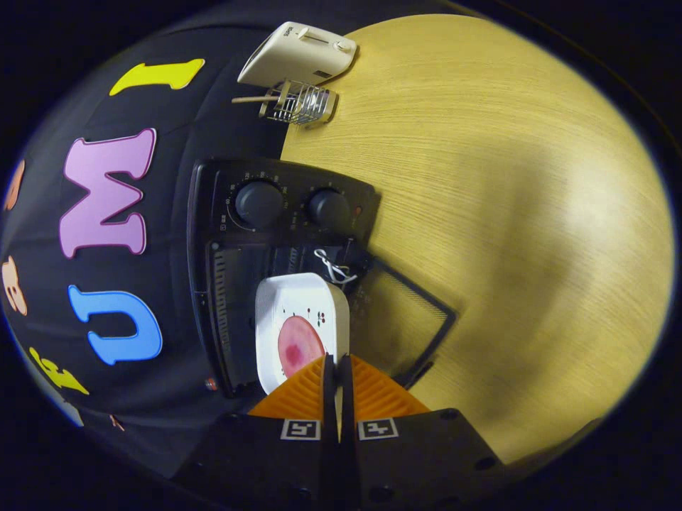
How far away from the viewer does the point at [347, 123] sit?
a: 29.3 cm
b: 15.8 cm
c: 4.5 cm
d: 8.5 cm
a
Can you measure the point at [199, 208] to the open toaster oven at [277, 233]?
a: 13.6 cm
b: 6.5 cm
c: 9.4 cm
d: 4.5 cm
b
What is the depth value of the point at [336, 188]?
a: 29.7 cm
b: 19.2 cm
b
Check whether the distance from the camera to the open toaster oven at [277, 233] exceeds 10 cm.
a: Yes
b: No
a
Is the point at [199, 208] or is the point at [236, 152] the farther one from the camera?
a: the point at [199, 208]
b: the point at [236, 152]
b
What's the distance from my viewpoint to the point at [293, 235]?
a: 36.7 cm
b: 18.2 cm
c: 74.0 cm
d: 148.9 cm
b
What's the depth to the point at [501, 121]?
a: 27.3 cm
b: 54.8 cm
c: 13.6 cm
c
From this vantage point, how far off is the point at [435, 256]?
a: 9.4 cm
b: 45.2 cm
c: 99.1 cm
d: 20.6 cm
d
